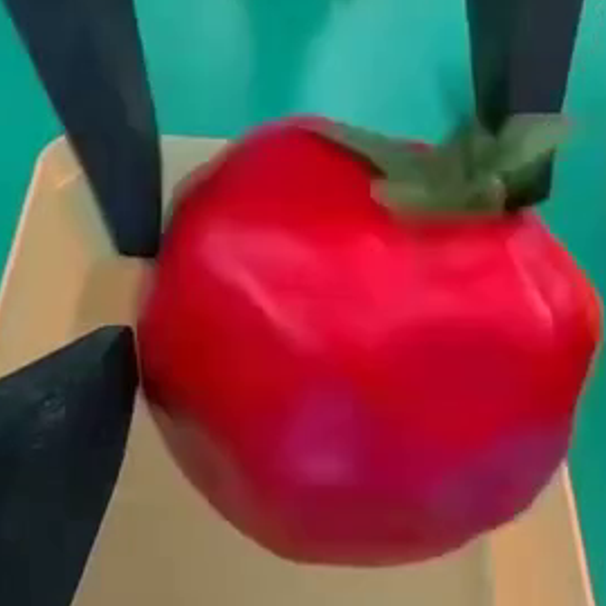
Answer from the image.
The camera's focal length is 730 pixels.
Operator: Can you tell me if the tan basket near (x=185, y=586) is right or left of the red fruit near (x=369, y=335) in this shot?
Robot: Left.
Operator: Is the red fruit near (x=369, y=335) narrow enough to grasp if the fingers open to 31 mm?
Robot: Nope.
Operator: Depth check: is the red fruit near (x=369, y=335) closer to or farther from the camera than the tan basket near (x=185, y=586) is? Answer closer or farther.
Robot: Closer.
Operator: Using the tan basket near (x=185, y=586) as the anchor, which vertical direction in the image is the red fruit near (x=369, y=335)? Answer up or down.
Robot: Up.
